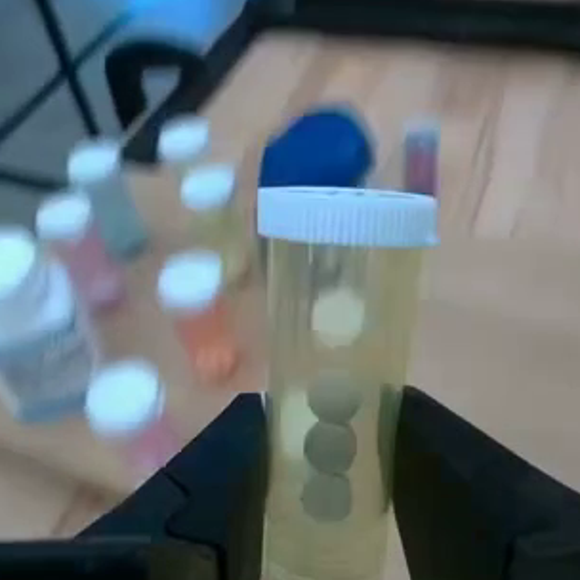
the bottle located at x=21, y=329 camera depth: 25 centimeters
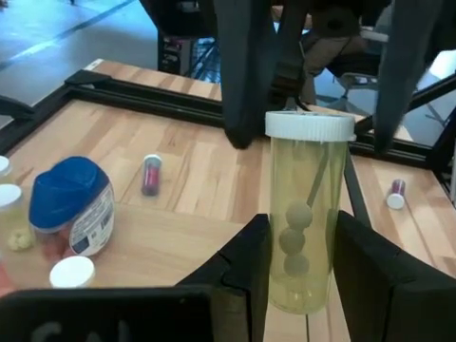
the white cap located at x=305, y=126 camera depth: 8 centimeters
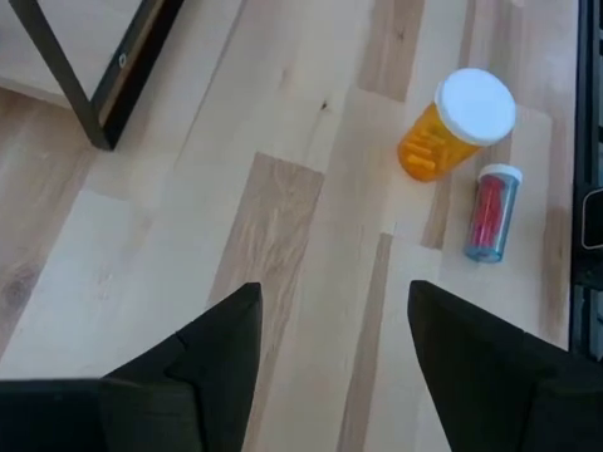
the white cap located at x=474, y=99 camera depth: 22 centimeters
